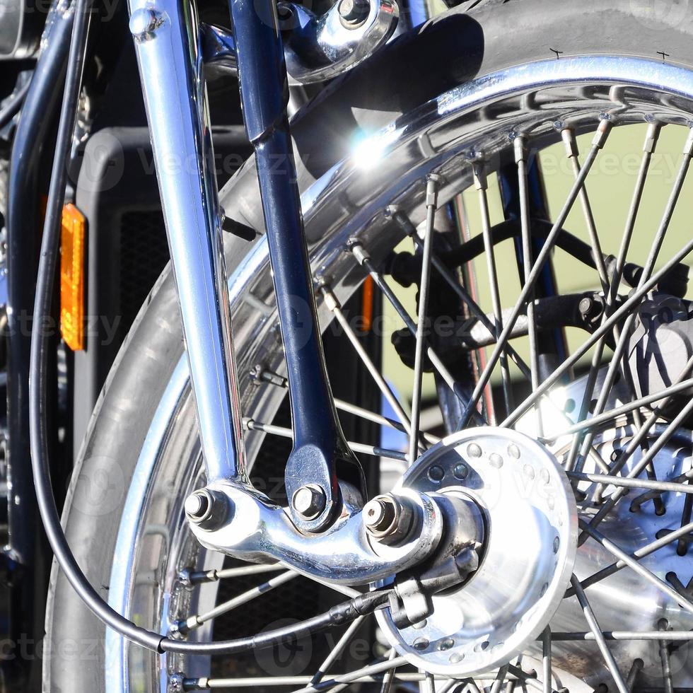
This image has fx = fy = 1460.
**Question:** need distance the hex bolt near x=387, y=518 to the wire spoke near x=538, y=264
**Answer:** Best guess: 7.8 inches.

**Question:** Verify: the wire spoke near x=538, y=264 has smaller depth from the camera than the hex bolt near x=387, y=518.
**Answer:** No.

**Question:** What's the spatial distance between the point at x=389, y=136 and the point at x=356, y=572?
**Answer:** Looks like 11.1 inches.

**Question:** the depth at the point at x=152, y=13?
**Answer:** I'd say 31.8 inches.

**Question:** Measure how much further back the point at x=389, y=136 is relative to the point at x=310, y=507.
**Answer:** 5.1 inches farther.

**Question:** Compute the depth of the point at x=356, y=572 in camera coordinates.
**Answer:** The point at x=356, y=572 sits about 29.5 inches away.

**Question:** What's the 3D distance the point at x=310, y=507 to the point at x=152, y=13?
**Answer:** Close to 11.2 inches.

